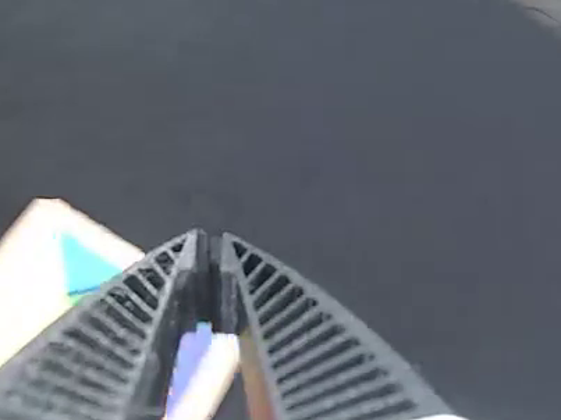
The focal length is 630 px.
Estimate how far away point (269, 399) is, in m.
0.087
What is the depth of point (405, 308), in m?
0.329
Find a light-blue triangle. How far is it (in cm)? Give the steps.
Position in the image: (87, 269)
Endpoints: (66, 289), (92, 251)
Size in the image = √((92 − 66)² + (289 − 251)²) = 46 px
Real size ≈ 2.1 cm
Depth = focal length × real size ÷ size in the image = 630 × 2.1 ÷ 46 = 28.8 cm
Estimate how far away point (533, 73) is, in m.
0.402
